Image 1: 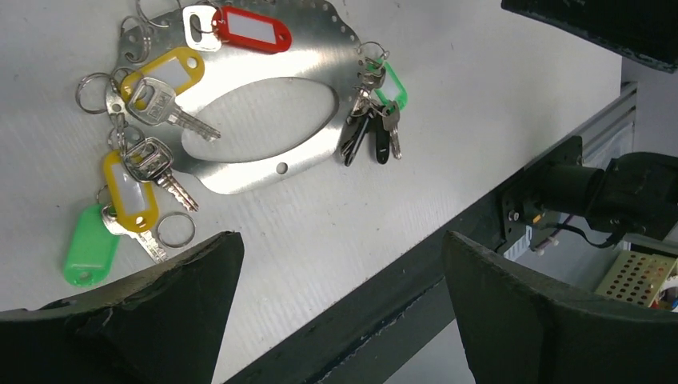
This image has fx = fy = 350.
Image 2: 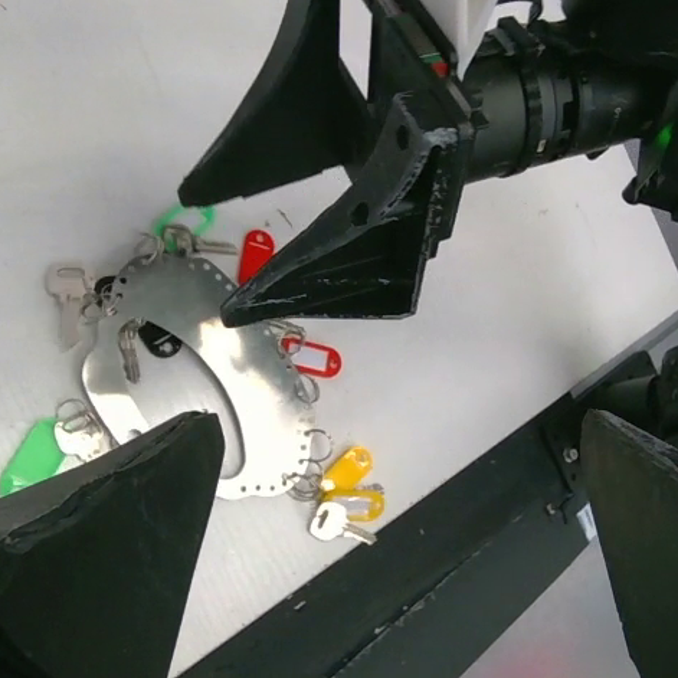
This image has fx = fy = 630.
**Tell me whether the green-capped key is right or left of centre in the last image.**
left

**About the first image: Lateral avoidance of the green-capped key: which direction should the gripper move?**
right

